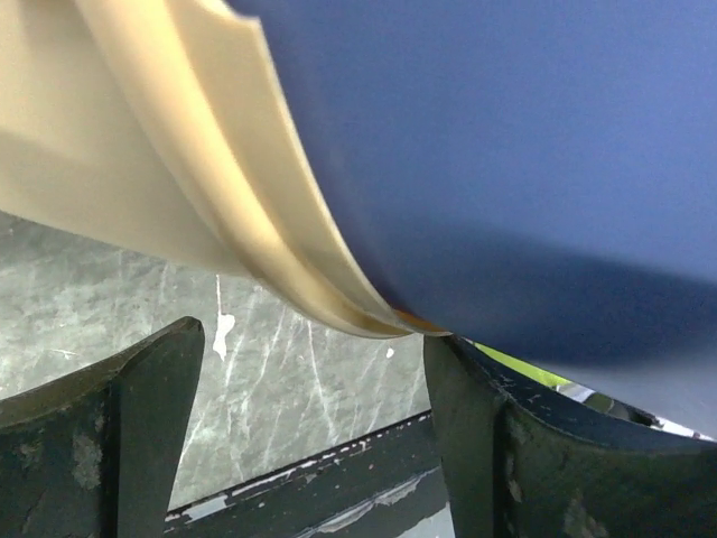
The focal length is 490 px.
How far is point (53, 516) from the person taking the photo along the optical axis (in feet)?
0.222

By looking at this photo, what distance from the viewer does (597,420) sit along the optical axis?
0.077 m

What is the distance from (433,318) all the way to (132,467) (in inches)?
2.65

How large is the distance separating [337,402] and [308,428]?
0.035 meters

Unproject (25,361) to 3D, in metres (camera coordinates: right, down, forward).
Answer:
(-0.198, 0.055, 0.273)

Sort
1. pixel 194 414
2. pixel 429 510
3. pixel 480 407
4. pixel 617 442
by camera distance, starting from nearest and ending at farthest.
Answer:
pixel 617 442 < pixel 480 407 < pixel 194 414 < pixel 429 510

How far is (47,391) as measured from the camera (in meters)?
0.084

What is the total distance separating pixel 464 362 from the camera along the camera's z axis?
0.108 metres

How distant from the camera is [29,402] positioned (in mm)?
78

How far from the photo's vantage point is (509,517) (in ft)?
0.261

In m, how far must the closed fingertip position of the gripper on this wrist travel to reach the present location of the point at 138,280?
0.211

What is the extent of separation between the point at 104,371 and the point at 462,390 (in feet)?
0.246

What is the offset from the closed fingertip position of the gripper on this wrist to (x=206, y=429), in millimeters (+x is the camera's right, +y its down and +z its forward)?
(-98, 101, 203)

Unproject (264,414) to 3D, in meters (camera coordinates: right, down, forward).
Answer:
(-0.075, 0.116, 0.384)

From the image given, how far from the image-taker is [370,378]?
1.496 feet

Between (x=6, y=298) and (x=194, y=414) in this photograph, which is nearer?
(x=6, y=298)

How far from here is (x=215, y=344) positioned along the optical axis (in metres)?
0.352

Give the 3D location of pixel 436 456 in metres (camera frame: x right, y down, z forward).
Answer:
(0.083, 0.201, 0.522)

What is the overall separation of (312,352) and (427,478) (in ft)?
0.700

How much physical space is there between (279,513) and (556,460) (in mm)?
389

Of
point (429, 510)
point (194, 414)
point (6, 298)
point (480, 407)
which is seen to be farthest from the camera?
point (429, 510)

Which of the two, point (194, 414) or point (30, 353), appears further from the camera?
point (194, 414)

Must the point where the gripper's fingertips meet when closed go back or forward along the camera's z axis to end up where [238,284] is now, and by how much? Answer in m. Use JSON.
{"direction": "forward", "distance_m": 0.212}

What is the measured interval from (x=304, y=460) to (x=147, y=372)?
0.343 metres

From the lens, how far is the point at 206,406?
351mm

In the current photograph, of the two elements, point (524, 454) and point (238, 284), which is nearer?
point (524, 454)

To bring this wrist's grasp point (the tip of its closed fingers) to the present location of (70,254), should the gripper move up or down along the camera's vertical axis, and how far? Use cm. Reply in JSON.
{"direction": "up", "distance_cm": 2.7}
